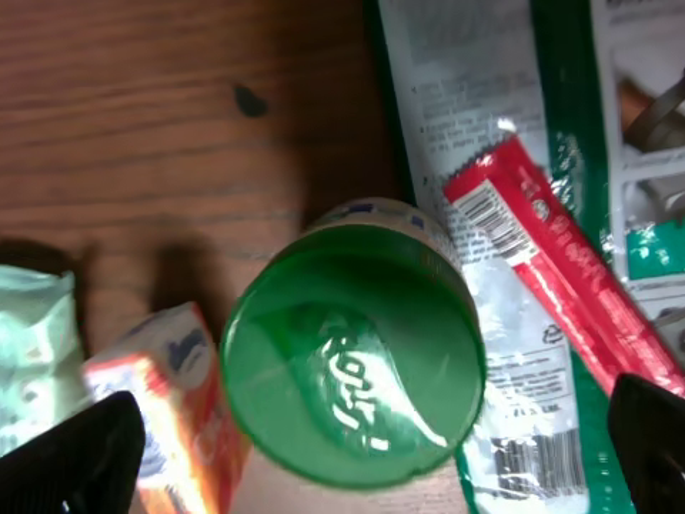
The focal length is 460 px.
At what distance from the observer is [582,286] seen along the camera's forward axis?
0.165 meters

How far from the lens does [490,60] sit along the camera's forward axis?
0.159 metres

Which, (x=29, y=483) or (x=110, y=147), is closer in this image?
(x=29, y=483)

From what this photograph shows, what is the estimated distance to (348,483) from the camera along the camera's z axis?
0.384 ft

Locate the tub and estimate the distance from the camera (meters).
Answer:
(356, 356), 0.108 meters

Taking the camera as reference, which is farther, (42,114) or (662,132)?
(42,114)

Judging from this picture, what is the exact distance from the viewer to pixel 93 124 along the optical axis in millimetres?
188

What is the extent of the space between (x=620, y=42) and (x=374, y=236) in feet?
0.381

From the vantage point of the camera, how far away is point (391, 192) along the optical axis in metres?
0.185

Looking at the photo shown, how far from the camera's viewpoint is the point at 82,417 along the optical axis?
83 mm

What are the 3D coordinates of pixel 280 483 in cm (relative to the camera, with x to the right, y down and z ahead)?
(-2.9, 10.7, 22.1)

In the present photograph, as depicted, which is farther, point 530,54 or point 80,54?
point 80,54

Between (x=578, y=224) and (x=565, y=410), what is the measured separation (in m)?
0.079

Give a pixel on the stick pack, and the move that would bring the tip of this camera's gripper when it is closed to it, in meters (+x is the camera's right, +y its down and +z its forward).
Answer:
(561, 271), offset (0.076, -0.029, 0.070)

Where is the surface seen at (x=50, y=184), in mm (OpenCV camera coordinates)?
(-120, -30, 194)

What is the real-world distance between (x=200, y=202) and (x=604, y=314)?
0.163m

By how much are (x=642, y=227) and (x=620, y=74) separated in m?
0.055

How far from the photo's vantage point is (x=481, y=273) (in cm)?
18.1

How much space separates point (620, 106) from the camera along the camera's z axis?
155 millimetres
